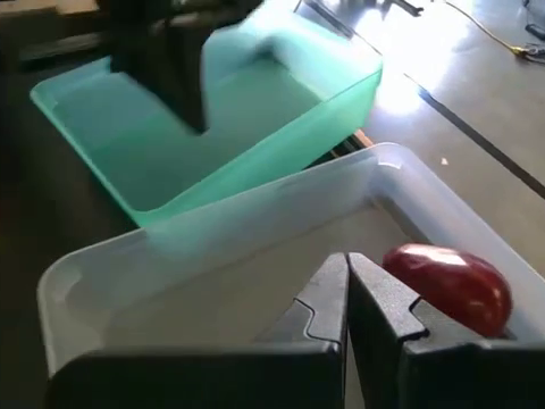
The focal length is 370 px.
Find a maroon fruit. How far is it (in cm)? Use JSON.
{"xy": [449, 286], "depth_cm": 21.7}
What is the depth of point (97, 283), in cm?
22.4
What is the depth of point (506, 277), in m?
0.232
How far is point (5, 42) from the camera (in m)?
0.202
